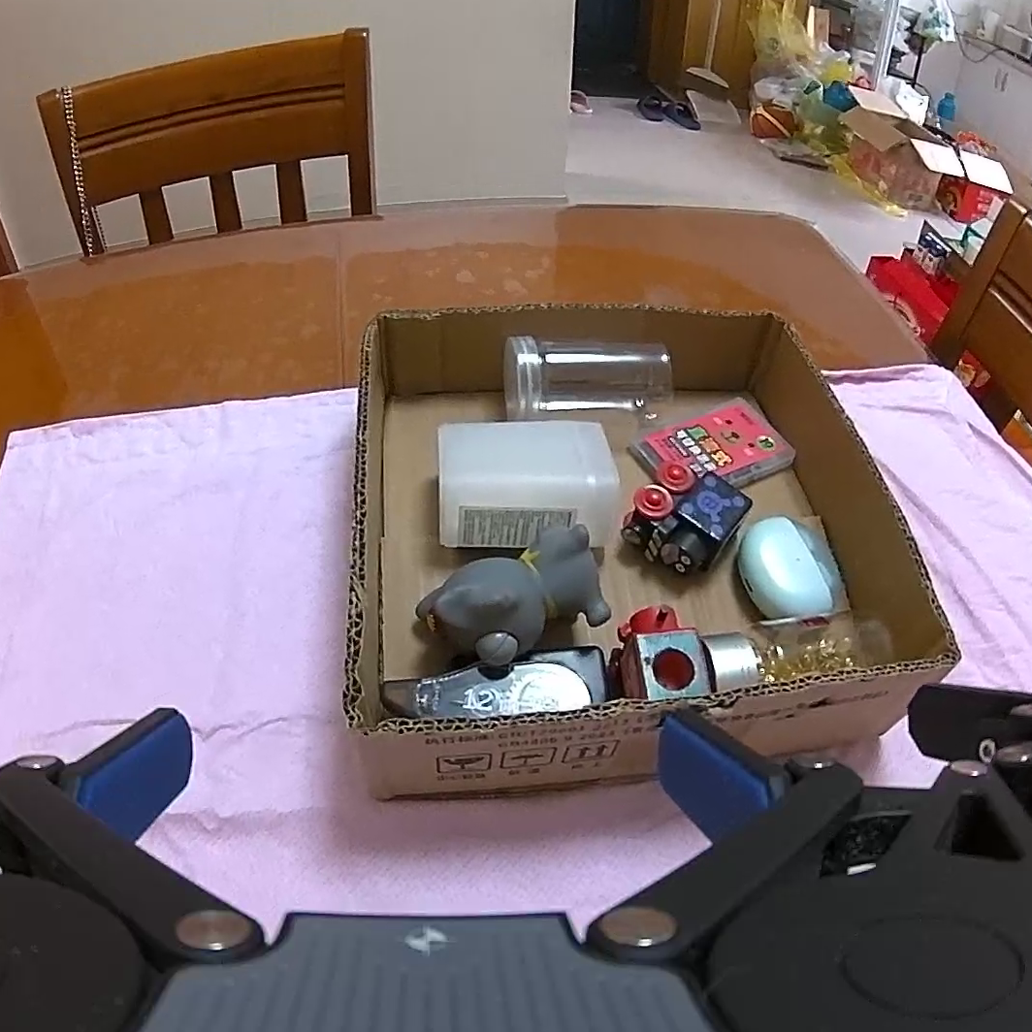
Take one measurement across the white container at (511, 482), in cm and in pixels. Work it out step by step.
Physical size: about 8.2 cm
Edges: (440, 485), (619, 483)
Size in the image = sqrt((619 - 440)^2 + (485 - 483)^2) = 179 px
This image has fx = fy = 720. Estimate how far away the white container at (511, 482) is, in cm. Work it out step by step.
Depth = focal length * physical size / size in the image = 720 * 8.2 / 179 = 33.0 cm
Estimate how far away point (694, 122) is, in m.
2.796
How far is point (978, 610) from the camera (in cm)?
33.3
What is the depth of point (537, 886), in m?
0.270
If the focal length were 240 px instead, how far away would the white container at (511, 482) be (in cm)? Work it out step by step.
Depth = focal length * physical size / size in the image = 240 * 8.2 / 179 = 11.0 cm
